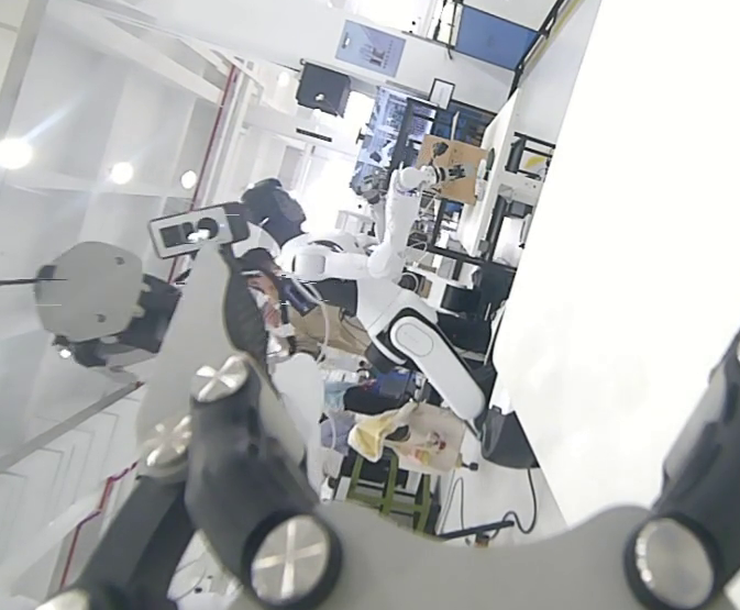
Prompt: Depth of the spot at pixel column 81, row 315 from the viewer?
Response: Maybe 0.355m.

Prompt: Give me the depth of the spot at pixel column 88, row 301.
Response: The depth is 0.355m.

Prompt: How far is the spot at pixel column 595, row 291 from the spot at pixel column 187, row 73?
Response: Just about 4.638m.

